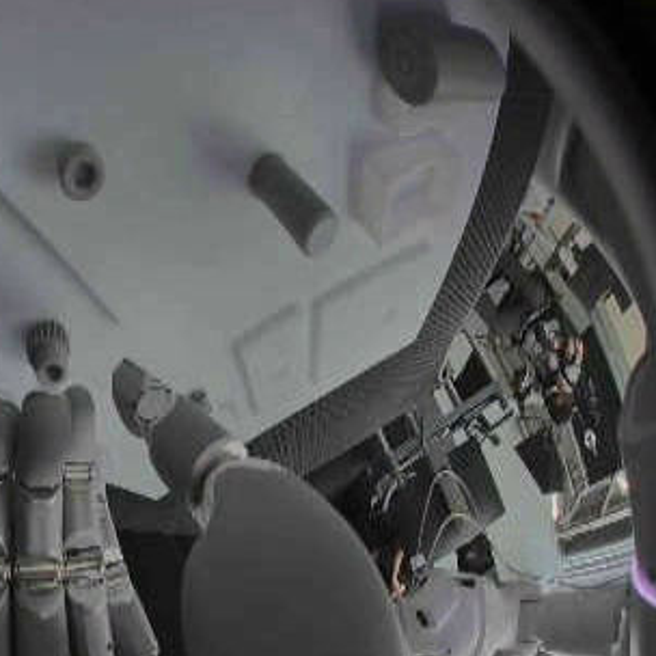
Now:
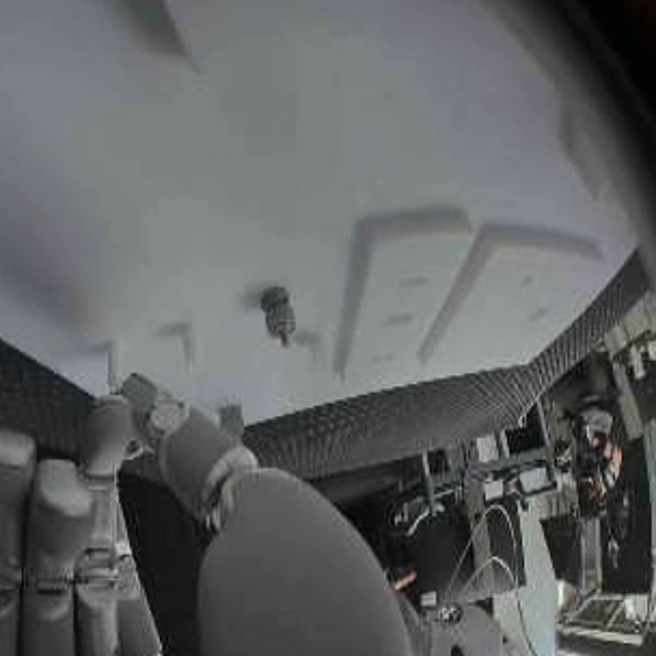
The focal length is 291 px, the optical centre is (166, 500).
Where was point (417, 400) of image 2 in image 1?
[334, 404]
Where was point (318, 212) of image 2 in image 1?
[206, 349]
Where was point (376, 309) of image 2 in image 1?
[263, 374]
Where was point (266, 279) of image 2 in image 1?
[188, 387]
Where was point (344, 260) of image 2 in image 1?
[230, 361]
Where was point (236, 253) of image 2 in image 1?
[168, 382]
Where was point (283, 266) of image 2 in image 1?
[196, 378]
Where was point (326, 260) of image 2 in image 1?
[220, 365]
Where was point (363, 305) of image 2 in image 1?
[253, 376]
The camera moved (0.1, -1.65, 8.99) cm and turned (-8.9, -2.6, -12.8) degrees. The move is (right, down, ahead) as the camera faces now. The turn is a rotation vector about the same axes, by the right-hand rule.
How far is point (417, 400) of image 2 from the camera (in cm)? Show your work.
Match in image 1: (334, 404)
Lens distortion: too large to triangulate
Estimated depth ≈ 23.5 cm
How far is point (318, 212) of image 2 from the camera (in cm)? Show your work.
Match in image 1: (206, 349)
Lens distortion: too large to triangulate
Estimated depth ≈ 7.5 cm
